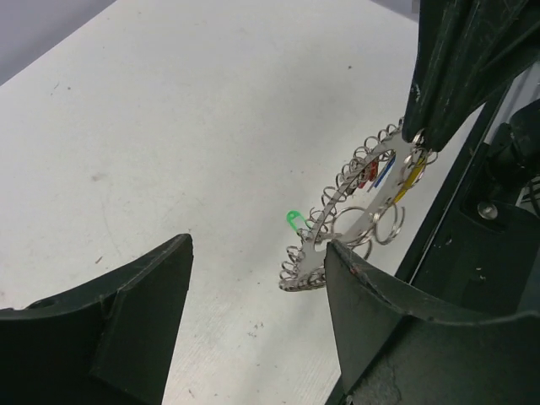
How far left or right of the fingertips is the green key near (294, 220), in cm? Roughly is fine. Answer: 4 cm to the right.
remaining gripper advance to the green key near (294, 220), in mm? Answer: 209 mm.
